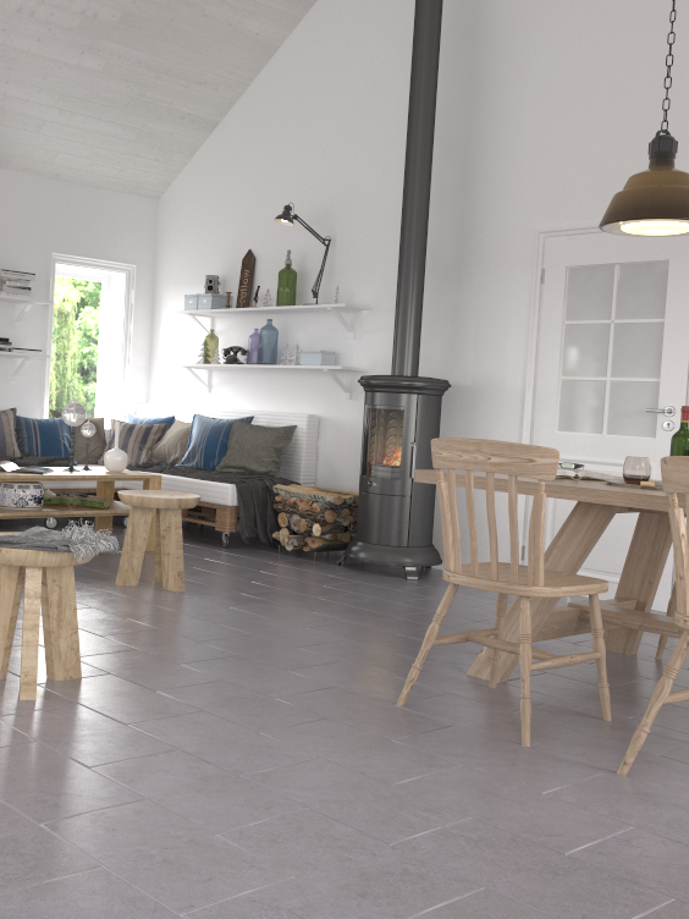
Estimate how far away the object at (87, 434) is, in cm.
698.2
